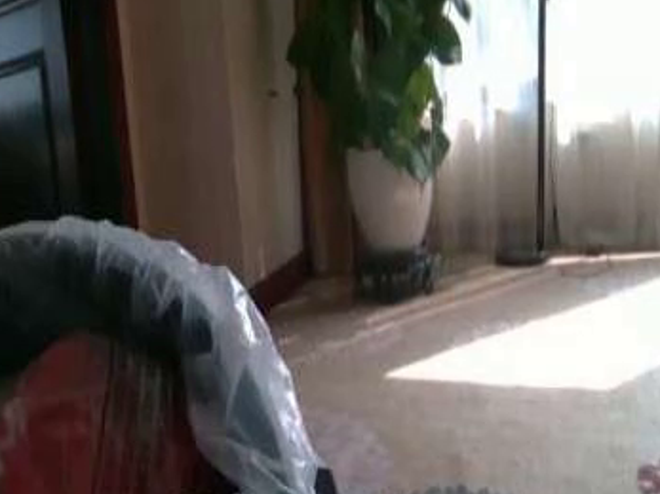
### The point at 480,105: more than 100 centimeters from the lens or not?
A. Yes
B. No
A. Yes

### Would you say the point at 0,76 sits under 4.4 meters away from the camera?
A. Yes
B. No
A. Yes

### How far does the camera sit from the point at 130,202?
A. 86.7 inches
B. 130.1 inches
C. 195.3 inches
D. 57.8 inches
A. 86.7 inches

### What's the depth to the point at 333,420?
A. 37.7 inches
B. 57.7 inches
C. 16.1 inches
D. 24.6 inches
B. 57.7 inches

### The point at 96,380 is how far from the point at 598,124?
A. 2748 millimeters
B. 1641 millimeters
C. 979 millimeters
A. 2748 millimeters

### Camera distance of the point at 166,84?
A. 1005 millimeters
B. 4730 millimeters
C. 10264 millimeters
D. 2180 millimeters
D. 2180 millimeters

